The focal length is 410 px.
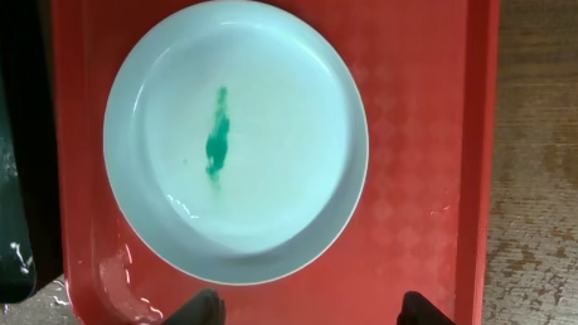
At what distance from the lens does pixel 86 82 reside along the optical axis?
319mm

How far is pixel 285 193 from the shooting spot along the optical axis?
0.928ft

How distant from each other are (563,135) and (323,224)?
0.158 meters

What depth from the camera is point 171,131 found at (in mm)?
301

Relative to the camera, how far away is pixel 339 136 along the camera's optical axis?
0.268 meters

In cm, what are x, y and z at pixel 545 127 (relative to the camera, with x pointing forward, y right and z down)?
(23.8, 15.5, -2.1)

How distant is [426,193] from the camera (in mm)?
259

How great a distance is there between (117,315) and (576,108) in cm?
35.7

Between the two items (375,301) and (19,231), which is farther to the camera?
(19,231)

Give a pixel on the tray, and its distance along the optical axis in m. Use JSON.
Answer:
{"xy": [419, 11], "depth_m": 0.251}

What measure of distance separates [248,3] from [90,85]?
5.64 inches

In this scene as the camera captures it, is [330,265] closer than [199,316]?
No

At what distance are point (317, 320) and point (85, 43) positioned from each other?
269 millimetres

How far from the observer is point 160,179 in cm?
30.8

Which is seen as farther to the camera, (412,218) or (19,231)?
(19,231)

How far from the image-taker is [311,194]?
278 mm

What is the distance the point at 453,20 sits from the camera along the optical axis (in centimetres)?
24.6

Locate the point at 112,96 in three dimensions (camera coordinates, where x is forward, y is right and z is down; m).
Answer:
(0.297, -0.126, -0.047)

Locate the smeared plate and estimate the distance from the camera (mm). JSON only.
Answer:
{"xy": [234, 136], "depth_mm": 289}
